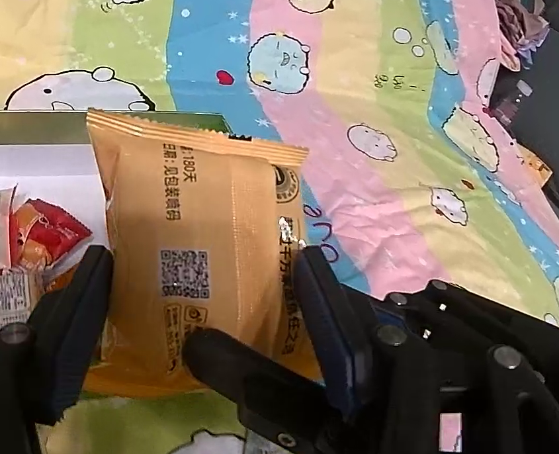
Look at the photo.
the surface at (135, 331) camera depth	10.9 cm
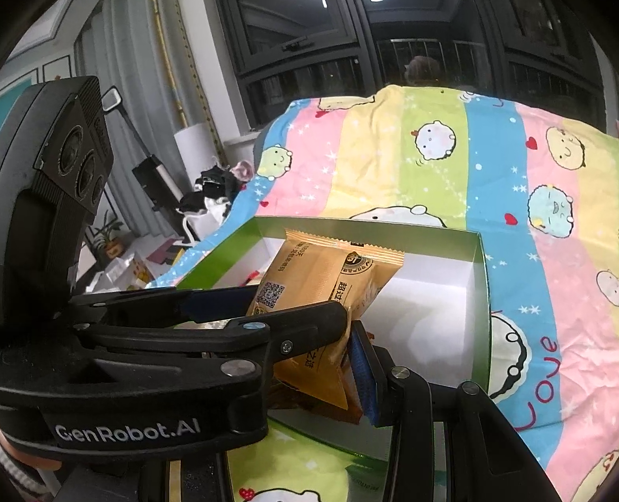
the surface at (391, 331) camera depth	21.1 cm
